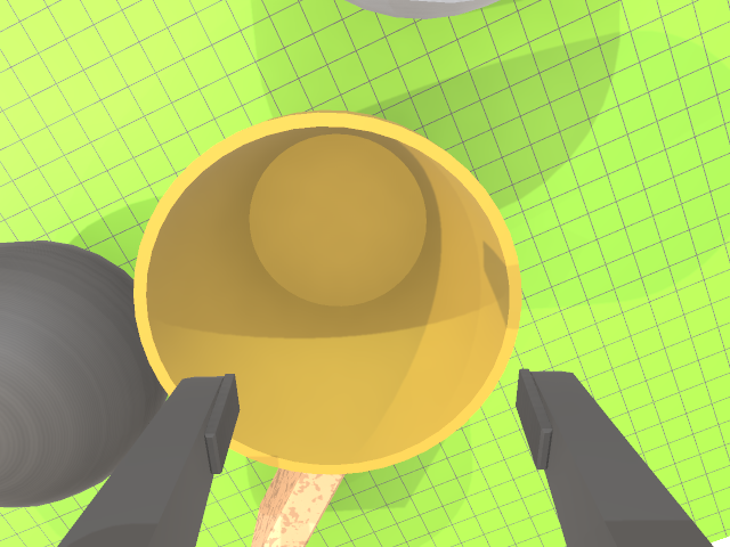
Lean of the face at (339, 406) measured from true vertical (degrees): 6
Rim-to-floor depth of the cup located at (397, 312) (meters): 0.068
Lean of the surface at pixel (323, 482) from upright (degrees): 90
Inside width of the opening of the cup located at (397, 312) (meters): 0.068
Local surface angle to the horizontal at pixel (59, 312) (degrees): 63
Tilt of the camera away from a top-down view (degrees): 18
